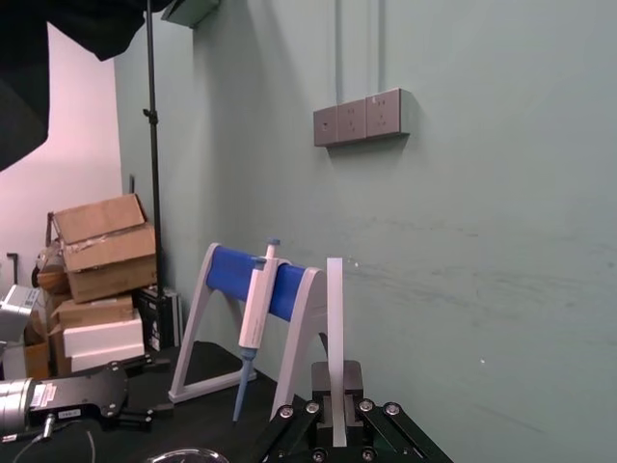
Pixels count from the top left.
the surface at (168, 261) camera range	188cm
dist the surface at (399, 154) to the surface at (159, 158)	144cm
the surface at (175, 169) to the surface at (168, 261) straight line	47cm
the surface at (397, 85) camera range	79cm
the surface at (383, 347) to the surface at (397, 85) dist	57cm
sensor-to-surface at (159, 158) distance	186cm
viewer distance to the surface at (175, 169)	171cm
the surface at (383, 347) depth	86cm
